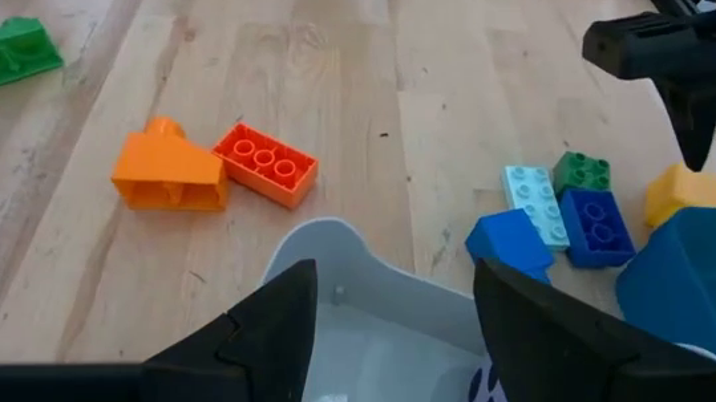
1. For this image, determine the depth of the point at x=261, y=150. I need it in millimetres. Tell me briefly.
Estimated at 296 mm.
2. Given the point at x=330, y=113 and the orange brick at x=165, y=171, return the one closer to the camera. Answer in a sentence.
The orange brick at x=165, y=171 is closer.
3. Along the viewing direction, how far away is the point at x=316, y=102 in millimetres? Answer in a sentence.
I'd estimate 344 mm.
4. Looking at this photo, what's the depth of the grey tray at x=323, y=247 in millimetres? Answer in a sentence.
I'd estimate 198 mm.
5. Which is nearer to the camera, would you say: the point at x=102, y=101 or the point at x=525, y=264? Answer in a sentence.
The point at x=525, y=264 sits closer.
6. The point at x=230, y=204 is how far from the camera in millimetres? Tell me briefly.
283 mm or so.
